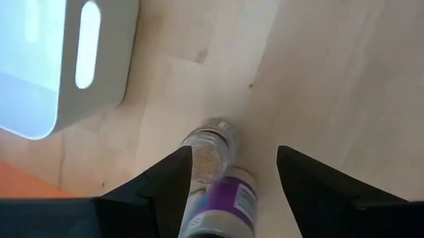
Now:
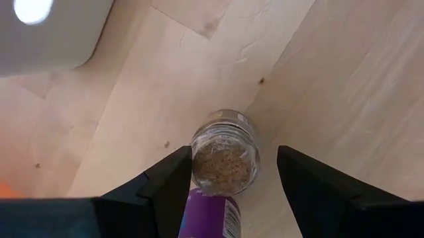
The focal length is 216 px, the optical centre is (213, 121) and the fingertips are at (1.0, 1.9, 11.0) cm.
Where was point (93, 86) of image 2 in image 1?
[130, 117]
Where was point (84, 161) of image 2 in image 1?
[132, 174]
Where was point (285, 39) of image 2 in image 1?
[260, 49]
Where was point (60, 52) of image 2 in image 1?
[104, 99]
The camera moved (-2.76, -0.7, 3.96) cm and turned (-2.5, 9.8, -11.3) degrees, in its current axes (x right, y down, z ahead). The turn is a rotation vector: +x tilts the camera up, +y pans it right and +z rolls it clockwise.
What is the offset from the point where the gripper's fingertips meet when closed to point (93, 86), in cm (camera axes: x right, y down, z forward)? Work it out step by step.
Match in image 1: (130, 117)
Lens distortion: small
Without the rotation = (130, 117) rotated by (2.5, -9.8, 11.3) degrees = (88, 85)
Shift in x = 88 - 93 = -5 px, too small to triangulate
Depth ≈ 16.2 cm
Right of the camera = (x - centre x) × depth / focal length = (93 - 213) × 16.2 / 216 = -9.0 cm
Down from the camera = (y - centre y) × depth / focal length = (86 - 121) × 16.2 / 216 = -2.6 cm
Offset = (right, down, depth) - fingertips = (-9.0, -2.6, 16.2) - (1.0, 1.9, 11.0) = (-10.0, -4.5, 5.2) cm
Between the fingers? no
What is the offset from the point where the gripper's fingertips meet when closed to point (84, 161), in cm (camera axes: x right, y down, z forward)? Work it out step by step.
Match in image 1: (132, 174)
Lens distortion: small
Without the rotation = (132, 174) rotated by (2.5, -9.8, 11.3) degrees = (79, 146)
Shift in y = 146 - 161 = -15 px
Pixels from centre = 146 - 121 = 25 px
Depth = (focal length × move down - pixels from centre × move ahead) / shift = (216 × (-0.7) - 25 × 3.96) / (-15) = (-151.2 - 99) / (-15) = -250.2 / (-15) = 16.7 cm
Right of the camera ≈ -10.1 cm
Down from the camera ≈ 3.2 cm
Offset = (right, down, depth) - fingertips = (-10.1, 3.2, 16.7) - (1.0, 1.9, 11.0) = (-11.1, 1.3, 5.7) cm
Between the fingers? no
